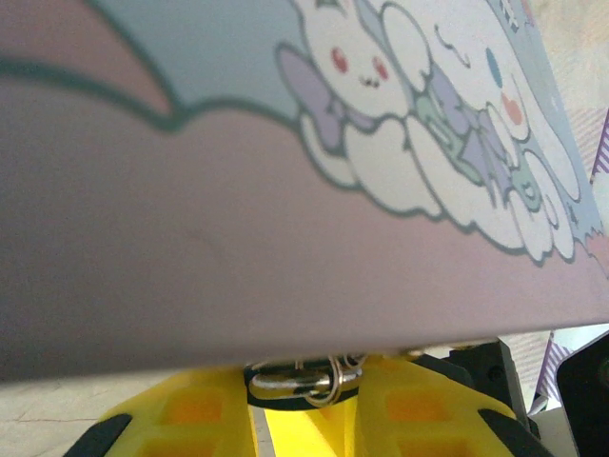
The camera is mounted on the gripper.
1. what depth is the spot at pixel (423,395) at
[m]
~0.07 m
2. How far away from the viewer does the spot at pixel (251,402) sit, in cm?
~7 cm
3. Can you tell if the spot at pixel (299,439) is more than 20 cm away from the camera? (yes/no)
no
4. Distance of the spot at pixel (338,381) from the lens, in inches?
~3 in
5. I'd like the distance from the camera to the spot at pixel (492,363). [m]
~0.15 m
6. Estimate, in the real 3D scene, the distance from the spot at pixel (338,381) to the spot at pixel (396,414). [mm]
~12 mm
